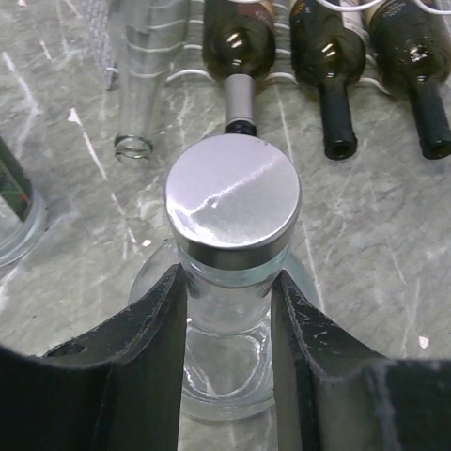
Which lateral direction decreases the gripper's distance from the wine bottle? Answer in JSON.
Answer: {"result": "right"}
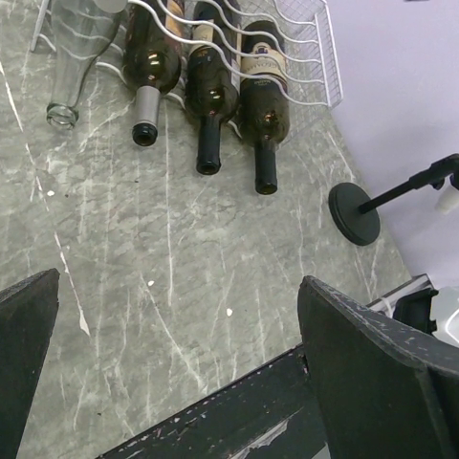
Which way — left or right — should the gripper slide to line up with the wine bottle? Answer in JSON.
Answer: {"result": "left"}
